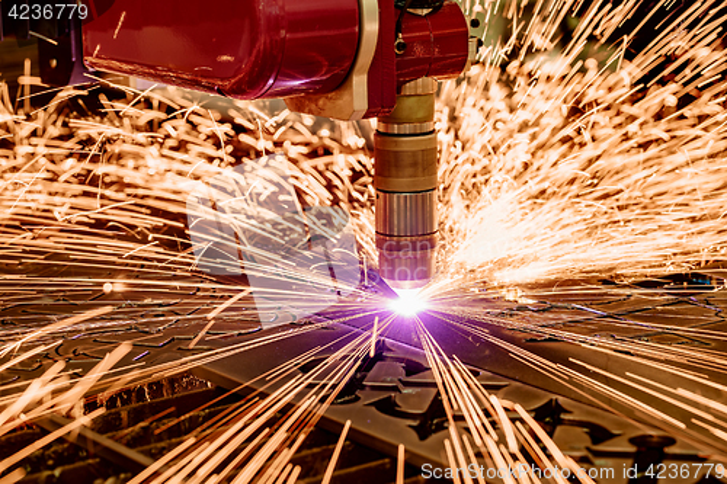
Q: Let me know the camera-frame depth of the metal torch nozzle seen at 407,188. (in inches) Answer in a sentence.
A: The depth of the metal torch nozzle seen at 407,188 is 31.7 inches.
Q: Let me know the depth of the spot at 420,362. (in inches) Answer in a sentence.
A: The depth of the spot at 420,362 is 34.4 inches.
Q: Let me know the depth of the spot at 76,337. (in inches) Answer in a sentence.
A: The depth of the spot at 76,337 is 37.3 inches.
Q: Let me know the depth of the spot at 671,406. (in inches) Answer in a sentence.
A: The depth of the spot at 671,406 is 31.6 inches.
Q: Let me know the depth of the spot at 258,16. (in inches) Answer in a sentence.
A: The depth of the spot at 258,16 is 24.3 inches.
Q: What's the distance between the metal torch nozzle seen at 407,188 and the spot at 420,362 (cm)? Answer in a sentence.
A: Taking depth into account, the metal torch nozzle seen at 407,188 and the spot at 420,362 are 16.2 centimetres apart.
